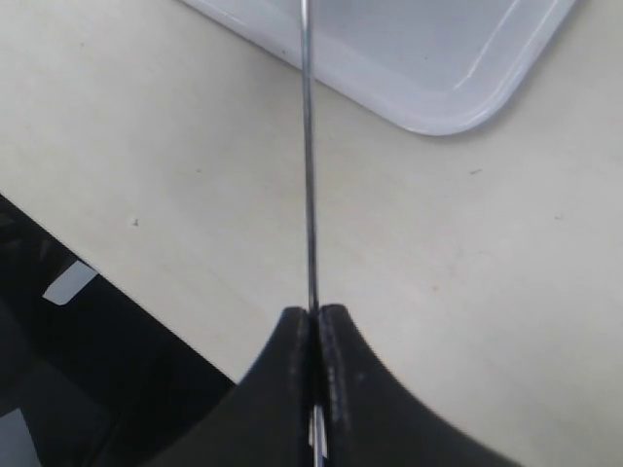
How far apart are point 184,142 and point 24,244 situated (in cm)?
20.8

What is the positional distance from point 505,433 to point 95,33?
0.270 meters

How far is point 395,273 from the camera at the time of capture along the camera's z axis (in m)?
0.222

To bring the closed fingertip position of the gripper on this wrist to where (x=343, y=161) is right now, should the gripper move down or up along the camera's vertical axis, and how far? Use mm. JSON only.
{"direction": "up", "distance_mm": 58}

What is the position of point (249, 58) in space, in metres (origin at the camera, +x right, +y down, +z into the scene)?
(-0.027, -0.070, 0.216)

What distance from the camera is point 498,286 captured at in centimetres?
21.3

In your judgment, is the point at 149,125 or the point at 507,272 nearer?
the point at 507,272

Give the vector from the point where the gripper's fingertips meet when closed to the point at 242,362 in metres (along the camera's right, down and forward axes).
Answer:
(-0.036, 0.043, 0.129)

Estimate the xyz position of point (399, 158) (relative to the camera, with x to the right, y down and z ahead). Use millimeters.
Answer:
(39, -25, 211)

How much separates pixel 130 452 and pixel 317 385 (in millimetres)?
228

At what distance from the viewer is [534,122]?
0.197 m

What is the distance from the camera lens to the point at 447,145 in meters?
0.206

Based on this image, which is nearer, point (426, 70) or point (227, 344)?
point (426, 70)

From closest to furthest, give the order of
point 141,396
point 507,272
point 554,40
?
1. point 554,40
2. point 507,272
3. point 141,396

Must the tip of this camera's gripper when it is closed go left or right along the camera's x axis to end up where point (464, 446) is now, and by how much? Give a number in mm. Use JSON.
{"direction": "right", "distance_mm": 18}

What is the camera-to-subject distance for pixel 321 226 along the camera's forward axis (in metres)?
0.225

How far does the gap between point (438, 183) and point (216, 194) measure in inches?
4.10

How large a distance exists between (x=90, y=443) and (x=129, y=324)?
93 millimetres

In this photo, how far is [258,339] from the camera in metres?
0.244

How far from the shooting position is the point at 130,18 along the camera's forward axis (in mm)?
224

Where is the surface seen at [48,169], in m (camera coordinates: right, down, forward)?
(-0.135, -0.023, 0.250)

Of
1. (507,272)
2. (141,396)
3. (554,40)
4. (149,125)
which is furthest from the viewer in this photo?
(141,396)

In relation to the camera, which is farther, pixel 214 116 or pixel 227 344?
pixel 227 344

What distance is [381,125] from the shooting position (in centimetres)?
21.0

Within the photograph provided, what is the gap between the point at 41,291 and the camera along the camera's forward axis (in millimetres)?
382

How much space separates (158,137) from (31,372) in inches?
10.30

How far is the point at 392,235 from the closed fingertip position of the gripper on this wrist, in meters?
0.108
